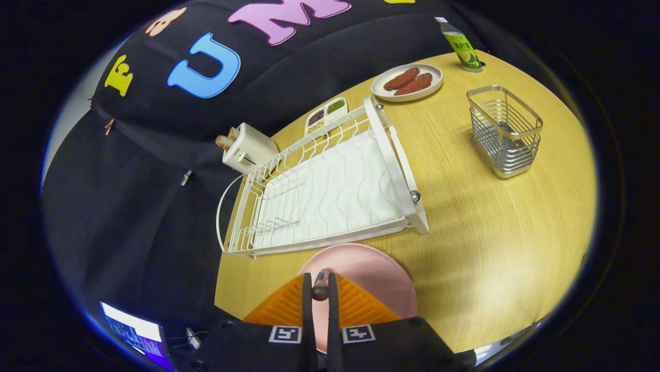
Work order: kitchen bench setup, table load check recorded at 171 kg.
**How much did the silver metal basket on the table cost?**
I can't tell from the photo.

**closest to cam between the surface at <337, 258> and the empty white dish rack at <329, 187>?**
The surface at <337, 258>.

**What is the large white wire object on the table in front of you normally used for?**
It is normally used for holding washed dishes while they drain and dry.

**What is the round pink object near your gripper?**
A plate.

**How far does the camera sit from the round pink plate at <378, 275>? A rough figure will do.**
Close to 0.21 meters.

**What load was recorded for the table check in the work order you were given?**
171 kg.

